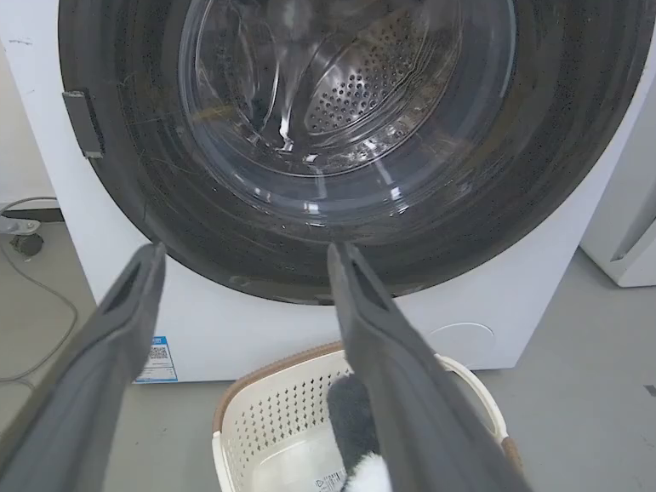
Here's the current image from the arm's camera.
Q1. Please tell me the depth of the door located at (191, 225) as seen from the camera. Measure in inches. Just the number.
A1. 17

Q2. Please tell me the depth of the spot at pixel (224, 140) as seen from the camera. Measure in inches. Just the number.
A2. 17

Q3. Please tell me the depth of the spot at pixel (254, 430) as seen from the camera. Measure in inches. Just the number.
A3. 21

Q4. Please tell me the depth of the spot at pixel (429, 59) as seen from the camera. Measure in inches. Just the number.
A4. 17

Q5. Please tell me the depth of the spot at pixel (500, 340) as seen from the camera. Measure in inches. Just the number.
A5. 26

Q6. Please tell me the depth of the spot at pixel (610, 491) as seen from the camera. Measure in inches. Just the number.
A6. 23

